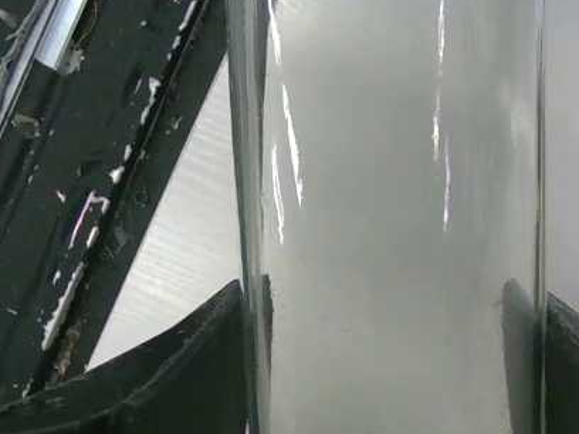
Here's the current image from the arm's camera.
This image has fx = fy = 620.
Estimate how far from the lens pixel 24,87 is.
13.0 inches.
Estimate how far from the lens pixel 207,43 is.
13.1 inches.
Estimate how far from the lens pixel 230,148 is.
13.1 inches.
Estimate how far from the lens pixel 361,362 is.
4.6 inches.
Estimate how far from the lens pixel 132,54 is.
13.0 inches.
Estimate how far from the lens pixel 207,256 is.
13.2 inches.
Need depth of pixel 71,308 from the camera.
13.2 inches.
